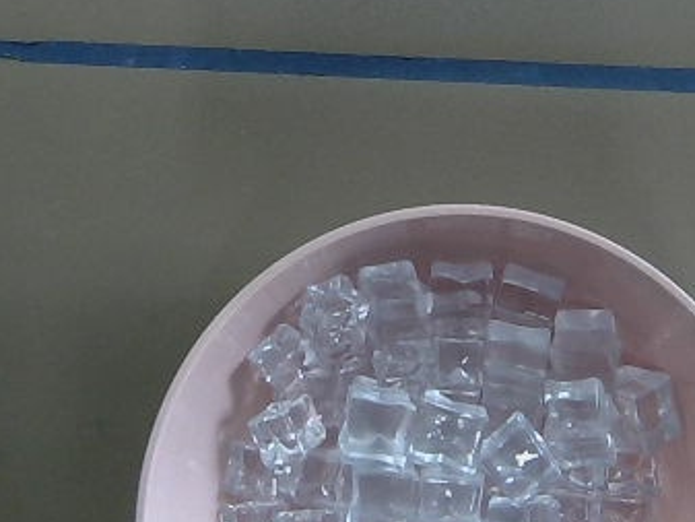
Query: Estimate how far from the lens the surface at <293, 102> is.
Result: That's 40.3 cm.
